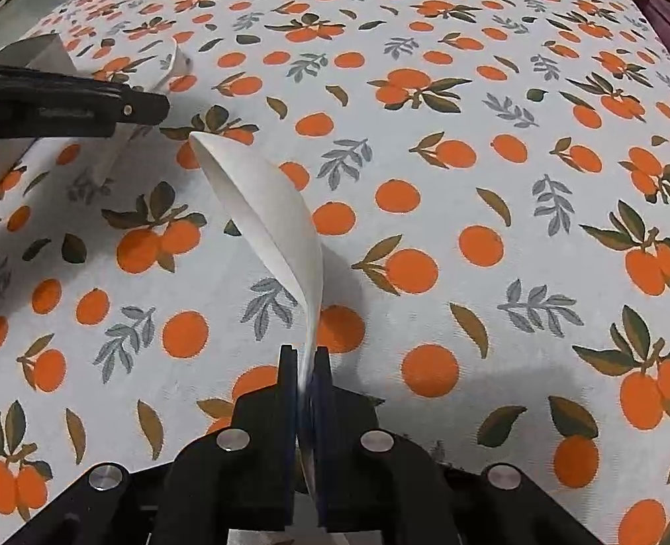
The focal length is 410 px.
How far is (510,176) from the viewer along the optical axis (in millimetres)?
193

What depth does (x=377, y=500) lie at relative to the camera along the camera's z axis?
0.227 ft

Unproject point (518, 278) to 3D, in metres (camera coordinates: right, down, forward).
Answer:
(0.080, 0.003, 0.165)

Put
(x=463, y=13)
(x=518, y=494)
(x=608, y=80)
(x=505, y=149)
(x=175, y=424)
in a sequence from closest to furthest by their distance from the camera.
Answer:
1. (x=518, y=494)
2. (x=175, y=424)
3. (x=505, y=149)
4. (x=608, y=80)
5. (x=463, y=13)

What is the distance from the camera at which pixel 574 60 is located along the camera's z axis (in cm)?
25.4

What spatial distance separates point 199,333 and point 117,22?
40.1cm

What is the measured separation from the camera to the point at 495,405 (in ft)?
0.46

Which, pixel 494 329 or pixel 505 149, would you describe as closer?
pixel 494 329

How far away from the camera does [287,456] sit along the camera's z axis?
0.08 meters

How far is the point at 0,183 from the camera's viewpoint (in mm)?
224

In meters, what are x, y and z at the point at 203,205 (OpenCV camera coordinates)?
(-0.065, -0.033, 0.194)

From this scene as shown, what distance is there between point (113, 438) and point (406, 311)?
13.0 cm

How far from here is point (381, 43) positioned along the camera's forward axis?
0.864 ft

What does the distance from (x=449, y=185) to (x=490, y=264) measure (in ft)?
0.15

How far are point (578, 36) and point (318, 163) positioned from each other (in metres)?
0.29

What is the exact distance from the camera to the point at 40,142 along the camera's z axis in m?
0.24

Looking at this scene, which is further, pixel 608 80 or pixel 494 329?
pixel 608 80

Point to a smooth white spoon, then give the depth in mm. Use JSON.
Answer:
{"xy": [267, 204], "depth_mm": 123}
